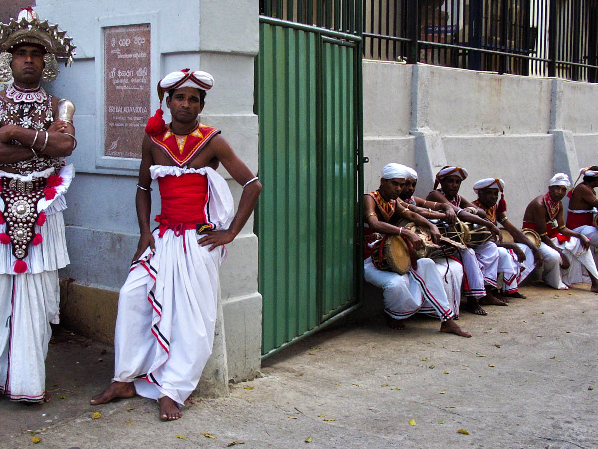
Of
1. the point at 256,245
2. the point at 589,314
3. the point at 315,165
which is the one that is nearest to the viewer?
the point at 256,245

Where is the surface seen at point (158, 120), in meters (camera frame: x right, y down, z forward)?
(-0.81, -0.60, 4.28)

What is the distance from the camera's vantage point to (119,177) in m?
4.99

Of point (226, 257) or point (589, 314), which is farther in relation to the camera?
point (589, 314)

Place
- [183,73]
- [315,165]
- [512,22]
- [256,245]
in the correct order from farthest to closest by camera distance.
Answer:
[512,22]
[315,165]
[256,245]
[183,73]

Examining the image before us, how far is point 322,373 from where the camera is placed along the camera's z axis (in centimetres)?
539

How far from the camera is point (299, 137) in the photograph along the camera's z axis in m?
5.51

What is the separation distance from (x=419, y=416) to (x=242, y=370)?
1201mm

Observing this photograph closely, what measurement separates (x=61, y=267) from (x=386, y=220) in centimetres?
329

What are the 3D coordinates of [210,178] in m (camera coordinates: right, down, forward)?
(-0.51, -0.27, 4.30)

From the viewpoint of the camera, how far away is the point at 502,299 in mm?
8037

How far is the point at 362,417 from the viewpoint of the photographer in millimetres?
4480

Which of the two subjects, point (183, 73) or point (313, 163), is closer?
point (183, 73)

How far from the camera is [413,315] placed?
7229mm

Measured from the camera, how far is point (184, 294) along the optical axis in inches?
166

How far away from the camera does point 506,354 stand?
6.09m

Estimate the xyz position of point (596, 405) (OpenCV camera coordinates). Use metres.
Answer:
(1.97, 1.19, 4.91)

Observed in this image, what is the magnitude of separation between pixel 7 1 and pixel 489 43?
6.44 metres

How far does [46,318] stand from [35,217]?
1.98 ft

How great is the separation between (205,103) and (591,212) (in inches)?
265

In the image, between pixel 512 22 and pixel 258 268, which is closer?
pixel 258 268

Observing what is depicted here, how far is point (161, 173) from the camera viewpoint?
14.0 ft

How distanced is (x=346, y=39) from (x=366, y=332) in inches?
102
